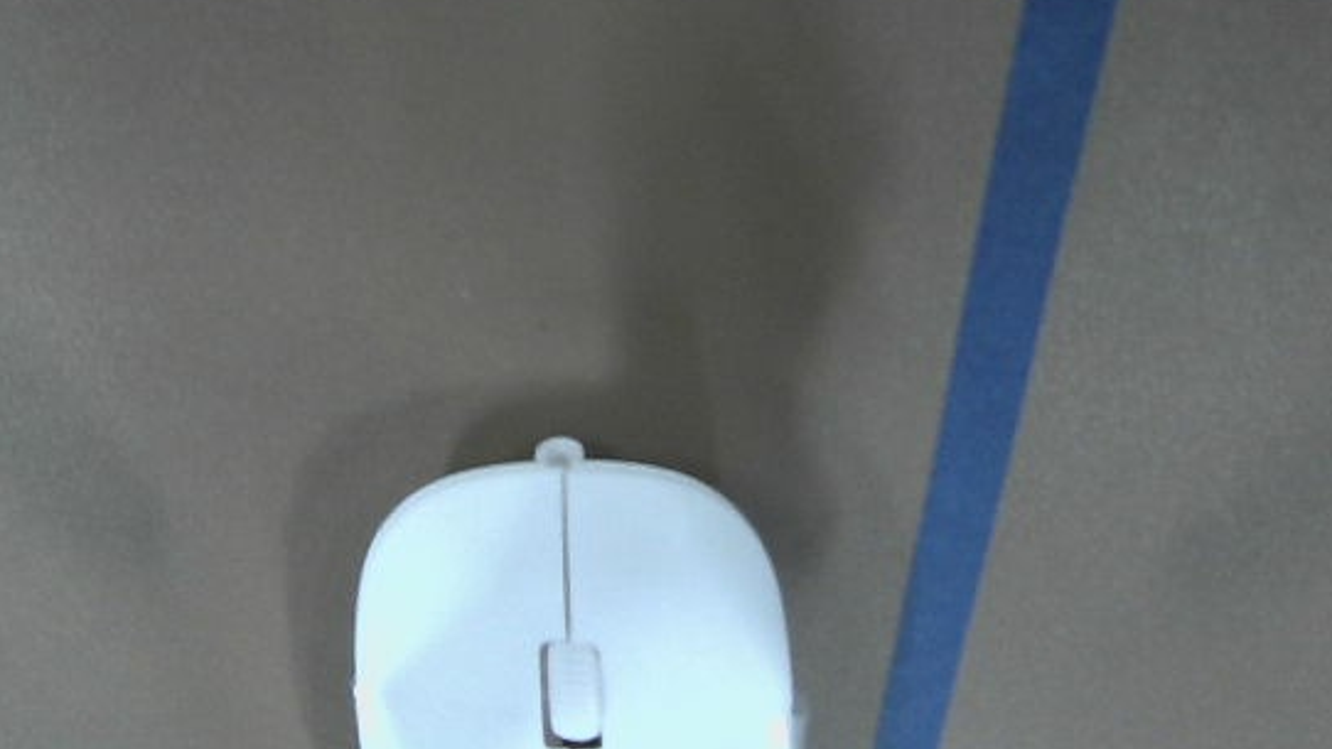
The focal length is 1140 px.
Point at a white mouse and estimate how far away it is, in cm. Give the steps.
Location: (576, 666)
Endpoints: (357, 633), (785, 633)
Size in the image = 785 − 357 = 428 px
Physical size ≈ 5.5 cm
Distance = focal length × physical size / size in the image = 1140 × 5.5 / 428 = 14.6 cm
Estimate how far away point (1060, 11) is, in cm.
12.4
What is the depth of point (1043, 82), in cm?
12.8
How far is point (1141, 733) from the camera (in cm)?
17.5
